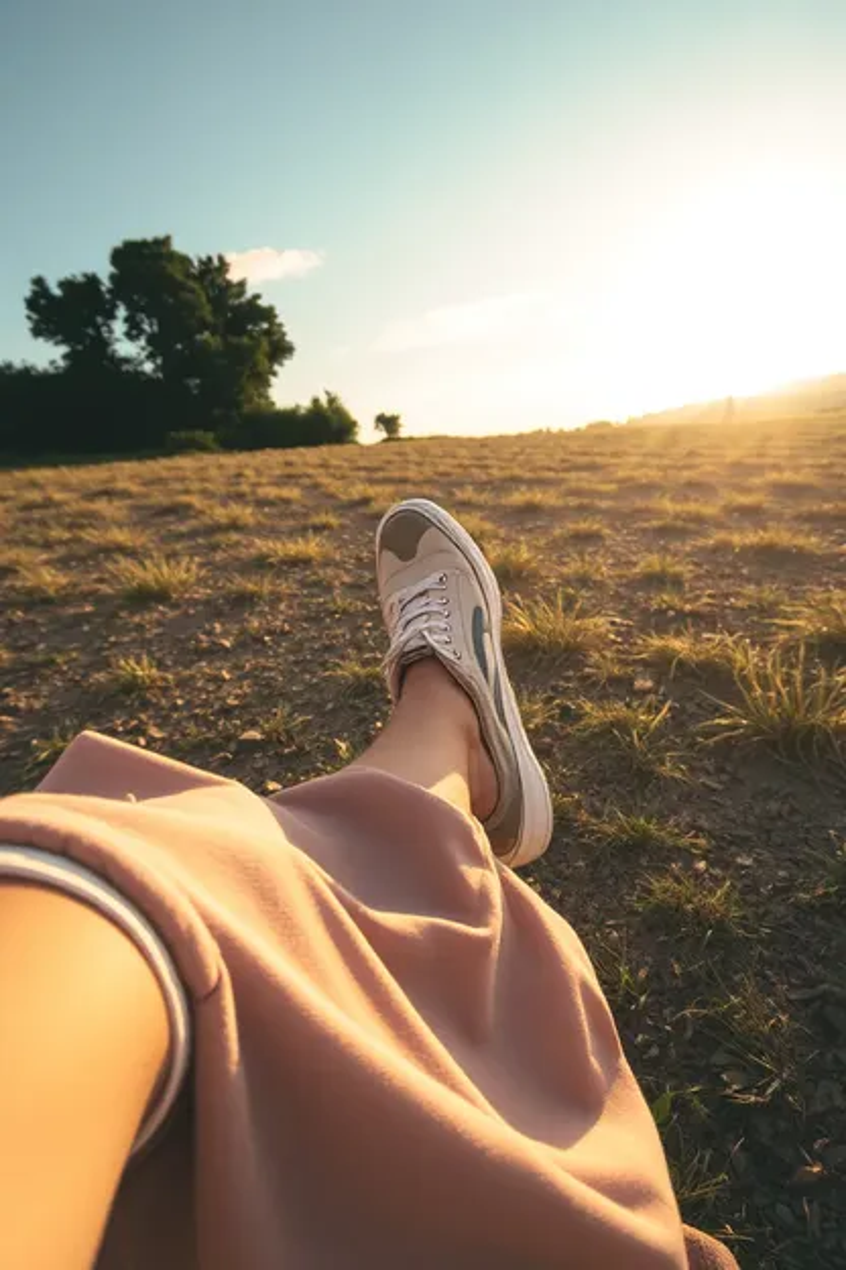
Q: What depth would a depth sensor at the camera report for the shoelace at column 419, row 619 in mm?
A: about 568 mm
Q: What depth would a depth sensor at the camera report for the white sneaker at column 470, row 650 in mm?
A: about 536 mm
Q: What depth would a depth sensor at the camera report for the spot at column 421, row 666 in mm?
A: about 535 mm
